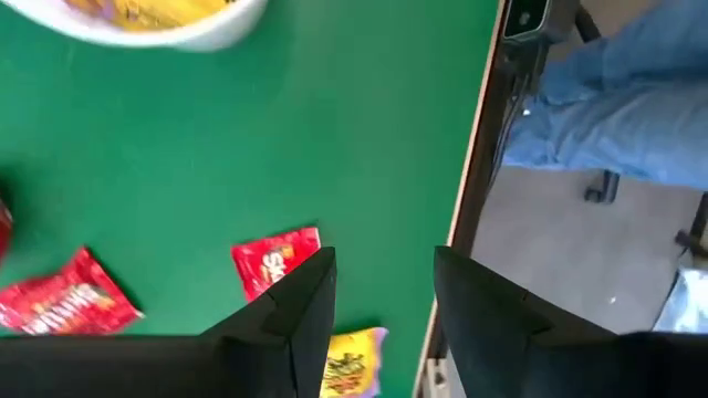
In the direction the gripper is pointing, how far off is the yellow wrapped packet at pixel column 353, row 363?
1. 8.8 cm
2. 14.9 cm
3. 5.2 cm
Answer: 2
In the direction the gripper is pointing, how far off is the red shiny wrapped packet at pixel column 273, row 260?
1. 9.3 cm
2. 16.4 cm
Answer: 2
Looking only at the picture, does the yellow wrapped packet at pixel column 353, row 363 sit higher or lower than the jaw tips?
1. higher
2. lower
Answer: 2
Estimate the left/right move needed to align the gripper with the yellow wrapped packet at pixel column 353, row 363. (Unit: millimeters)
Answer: 14 mm left
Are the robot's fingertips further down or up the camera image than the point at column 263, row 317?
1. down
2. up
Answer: 2
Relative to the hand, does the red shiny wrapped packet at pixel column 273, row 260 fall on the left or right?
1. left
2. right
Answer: 1
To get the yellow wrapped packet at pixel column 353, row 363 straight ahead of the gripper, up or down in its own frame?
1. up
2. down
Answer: 2
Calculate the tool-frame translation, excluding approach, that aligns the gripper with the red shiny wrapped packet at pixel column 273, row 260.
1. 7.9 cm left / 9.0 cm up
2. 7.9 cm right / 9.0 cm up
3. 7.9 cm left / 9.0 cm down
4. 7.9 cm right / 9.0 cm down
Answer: 3
